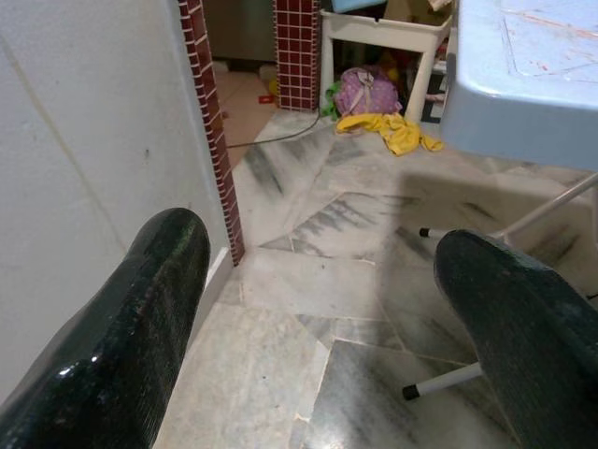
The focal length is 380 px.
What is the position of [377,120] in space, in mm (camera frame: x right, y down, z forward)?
(309, -410, 1530)

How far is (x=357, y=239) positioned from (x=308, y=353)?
0.373 meters

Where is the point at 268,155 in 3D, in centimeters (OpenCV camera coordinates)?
(-12.0, -24.4, 140.2)

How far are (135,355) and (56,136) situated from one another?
1.662 feet

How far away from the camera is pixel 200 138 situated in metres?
0.779

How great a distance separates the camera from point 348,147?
1.442m

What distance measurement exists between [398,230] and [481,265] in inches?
42.60

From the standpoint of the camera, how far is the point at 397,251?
1.082 meters

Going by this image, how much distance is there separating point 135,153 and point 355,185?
2.663ft

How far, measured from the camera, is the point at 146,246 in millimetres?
79

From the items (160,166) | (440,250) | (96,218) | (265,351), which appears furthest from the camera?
(265,351)

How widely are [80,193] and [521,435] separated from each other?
56.8 cm

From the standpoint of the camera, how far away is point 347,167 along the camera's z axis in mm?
1353

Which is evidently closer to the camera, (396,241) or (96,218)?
(96,218)

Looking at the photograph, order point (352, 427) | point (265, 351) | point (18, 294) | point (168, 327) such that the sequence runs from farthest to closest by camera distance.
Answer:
point (265, 351) > point (352, 427) > point (18, 294) > point (168, 327)

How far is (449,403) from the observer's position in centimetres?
80.5

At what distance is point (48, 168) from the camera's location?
0.465 metres

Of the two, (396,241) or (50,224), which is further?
(396,241)

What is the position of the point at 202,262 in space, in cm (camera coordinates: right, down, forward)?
(-2.6, 1.0, 9.8)

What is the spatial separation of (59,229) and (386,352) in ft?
2.310

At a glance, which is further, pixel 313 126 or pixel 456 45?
pixel 313 126

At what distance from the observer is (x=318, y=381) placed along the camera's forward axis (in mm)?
837

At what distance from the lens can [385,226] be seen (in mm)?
1147
